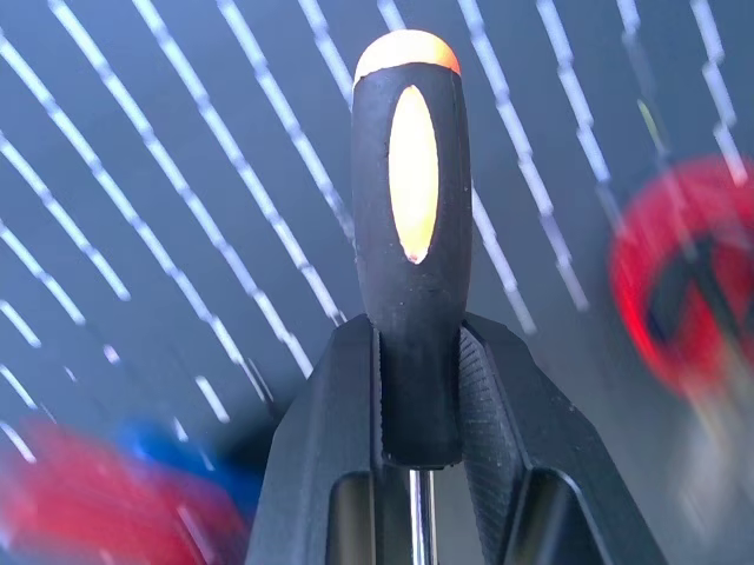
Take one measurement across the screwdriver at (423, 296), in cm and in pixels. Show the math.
True span ≈ 1.9 cm
Edge pixels: (363, 299), (466, 294)
Span in the image = √((466 - 363)² + (299 - 294)²) = 103 px
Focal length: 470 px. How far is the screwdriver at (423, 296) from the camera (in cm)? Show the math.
Depth = focal length × true span / span in the image = 470 × 1.9 / 103 = 8.7 cm
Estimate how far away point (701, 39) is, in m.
0.14
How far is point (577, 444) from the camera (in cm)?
6.0
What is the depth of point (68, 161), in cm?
15.0
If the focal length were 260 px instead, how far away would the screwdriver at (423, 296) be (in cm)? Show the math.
Depth = focal length × true span / span in the image = 260 × 1.9 / 103 = 4.8 cm
